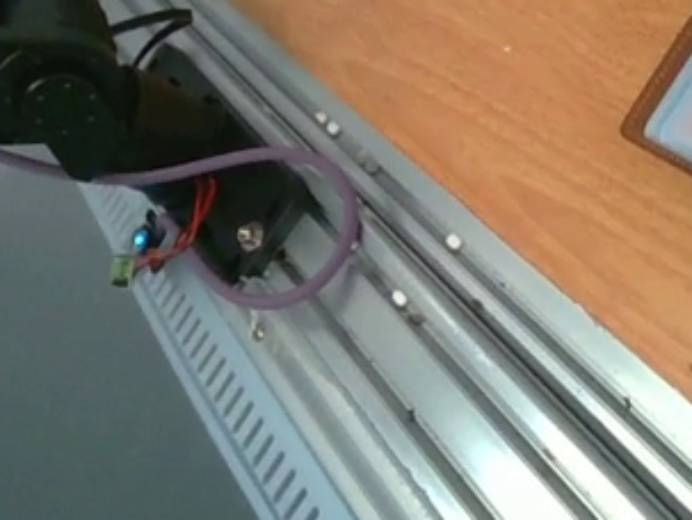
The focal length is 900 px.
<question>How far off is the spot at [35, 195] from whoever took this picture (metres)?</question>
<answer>About 0.66 metres.</answer>
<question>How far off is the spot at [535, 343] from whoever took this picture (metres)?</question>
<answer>About 0.35 metres.</answer>
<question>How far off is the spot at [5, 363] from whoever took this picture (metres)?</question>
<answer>About 0.62 metres.</answer>
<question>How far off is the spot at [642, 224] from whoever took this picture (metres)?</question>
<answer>About 0.33 metres.</answer>
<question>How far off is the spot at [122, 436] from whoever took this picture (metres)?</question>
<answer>About 0.50 metres.</answer>
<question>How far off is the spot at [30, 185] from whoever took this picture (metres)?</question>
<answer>About 0.67 metres.</answer>
